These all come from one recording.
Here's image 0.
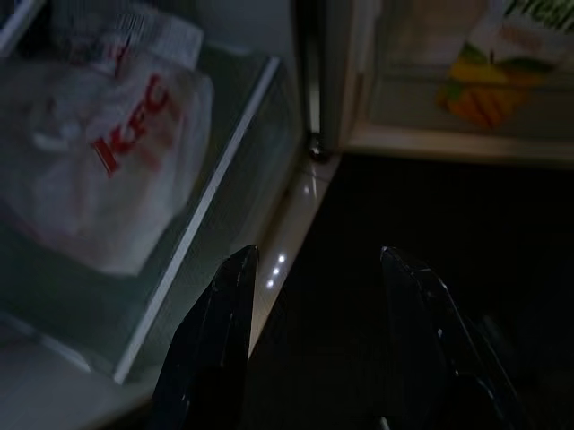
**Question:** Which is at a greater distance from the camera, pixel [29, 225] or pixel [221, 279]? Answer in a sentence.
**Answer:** Measured from the camera, the farther of pixel [29, 225] and pixel [221, 279] is pixel [29, 225].

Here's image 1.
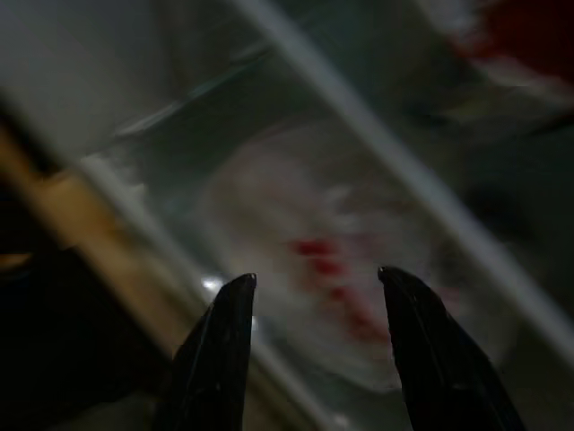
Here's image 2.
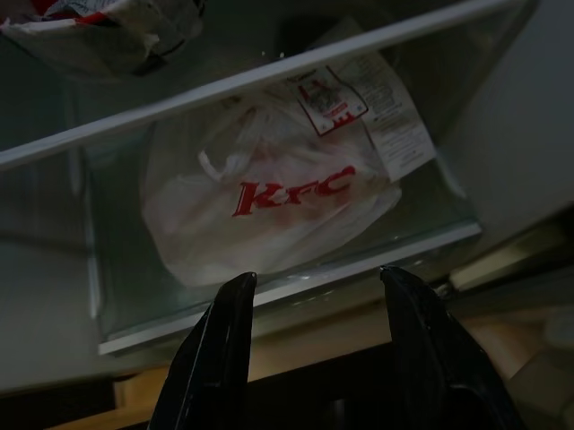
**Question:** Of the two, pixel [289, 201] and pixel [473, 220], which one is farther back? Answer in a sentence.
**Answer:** Between pixel [289, 201] and pixel [473, 220], the more distant from the lens is pixel [473, 220].

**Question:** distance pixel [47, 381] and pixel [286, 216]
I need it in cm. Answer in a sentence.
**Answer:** In the real scene, pixel [47, 381] and pixel [286, 216] are separated by 22.5cm, point to point.

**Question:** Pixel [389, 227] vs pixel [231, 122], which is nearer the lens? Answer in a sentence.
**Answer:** For pixel [389, 227] versus pixel [231, 122], closer to the camera is pixel [231, 122].

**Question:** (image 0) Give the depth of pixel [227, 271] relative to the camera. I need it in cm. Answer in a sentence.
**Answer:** The z-distance from the camera to pixel [227, 271] is 9.0cm.

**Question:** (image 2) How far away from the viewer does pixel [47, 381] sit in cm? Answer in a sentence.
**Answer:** Seen from the camera, pixel [47, 381] lies at a depth of 27.7cm.

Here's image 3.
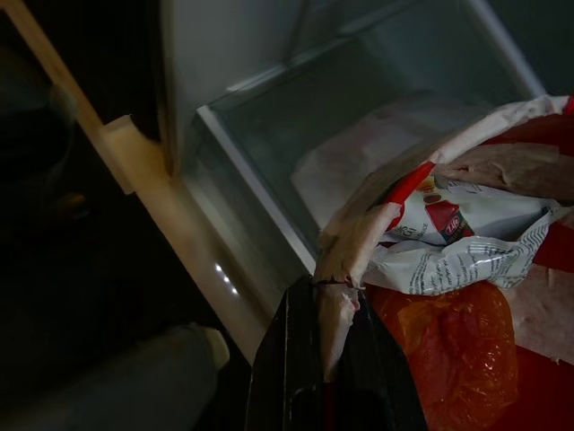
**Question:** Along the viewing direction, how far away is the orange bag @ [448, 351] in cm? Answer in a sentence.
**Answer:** The orange bag @ [448, 351] sits 12.9cm from the camera.

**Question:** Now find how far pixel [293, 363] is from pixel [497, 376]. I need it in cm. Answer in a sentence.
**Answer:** The distance separating pixel [497, 376] and pixel [293, 363] is roughly 10.0cm.

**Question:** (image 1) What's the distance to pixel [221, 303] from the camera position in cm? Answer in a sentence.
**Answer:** The estimated depth of pixel [221, 303] from the camera is 9.1cm.

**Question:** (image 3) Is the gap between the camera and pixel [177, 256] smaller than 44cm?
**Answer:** Nope.

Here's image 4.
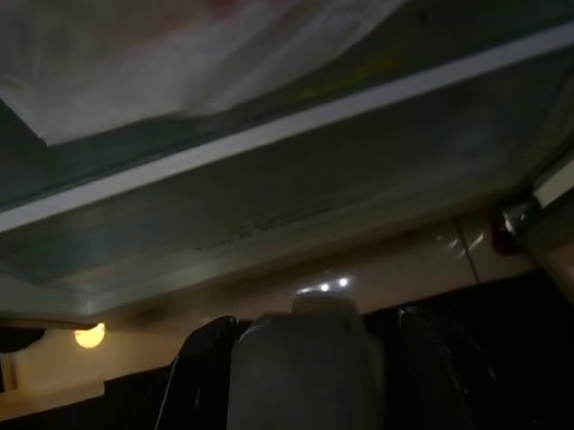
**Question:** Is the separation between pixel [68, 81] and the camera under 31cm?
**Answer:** Yep.

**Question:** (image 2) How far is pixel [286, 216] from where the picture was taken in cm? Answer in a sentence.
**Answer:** The picture puts pixel [286, 216] at a depth of 29.7cm.

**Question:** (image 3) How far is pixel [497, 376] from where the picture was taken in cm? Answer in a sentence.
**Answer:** The z-distance from the camera to pixel [497, 376] is 12.9cm.

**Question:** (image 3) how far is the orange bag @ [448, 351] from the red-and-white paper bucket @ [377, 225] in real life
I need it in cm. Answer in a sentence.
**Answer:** The 3D distance between the red-and-white paper bucket @ [377, 225] and the orange bag @ [448, 351] comes to 8.2cm.

